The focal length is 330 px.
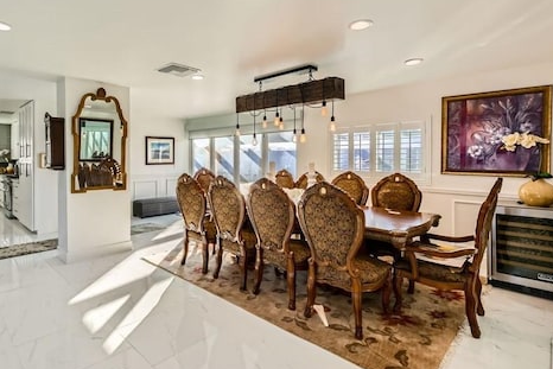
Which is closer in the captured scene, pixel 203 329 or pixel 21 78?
pixel 203 329

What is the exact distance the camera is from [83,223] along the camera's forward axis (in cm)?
422

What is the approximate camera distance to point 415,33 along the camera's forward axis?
2.72 meters

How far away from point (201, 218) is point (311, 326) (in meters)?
1.75

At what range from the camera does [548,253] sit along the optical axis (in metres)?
3.49

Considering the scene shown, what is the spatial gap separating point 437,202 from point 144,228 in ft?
16.2

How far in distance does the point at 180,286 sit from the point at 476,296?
2.75m

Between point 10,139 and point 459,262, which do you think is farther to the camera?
point 10,139

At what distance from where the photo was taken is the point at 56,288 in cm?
332

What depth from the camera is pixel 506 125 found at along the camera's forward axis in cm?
399

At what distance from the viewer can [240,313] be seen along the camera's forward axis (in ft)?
9.80

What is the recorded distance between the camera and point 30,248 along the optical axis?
466 centimetres

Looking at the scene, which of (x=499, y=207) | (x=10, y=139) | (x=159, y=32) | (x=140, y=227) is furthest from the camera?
(x=10, y=139)

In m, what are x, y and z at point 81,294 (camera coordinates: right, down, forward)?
(-1.95, 1.09, 3.20)

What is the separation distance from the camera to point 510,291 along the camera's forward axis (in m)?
3.70

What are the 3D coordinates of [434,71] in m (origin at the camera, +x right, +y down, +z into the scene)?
(1.82, -1.33, 3.97)

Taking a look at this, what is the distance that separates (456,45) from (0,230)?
24.6 feet

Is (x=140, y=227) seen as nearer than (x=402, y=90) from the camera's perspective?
No

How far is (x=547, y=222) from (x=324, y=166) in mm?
2870

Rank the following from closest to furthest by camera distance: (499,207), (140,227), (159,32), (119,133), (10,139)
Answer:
(159,32), (499,207), (119,133), (140,227), (10,139)

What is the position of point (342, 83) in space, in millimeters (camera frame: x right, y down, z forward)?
(669, -1059, 3457)

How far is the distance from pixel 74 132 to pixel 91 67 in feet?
3.30

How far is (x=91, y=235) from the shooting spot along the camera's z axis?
4.32 meters
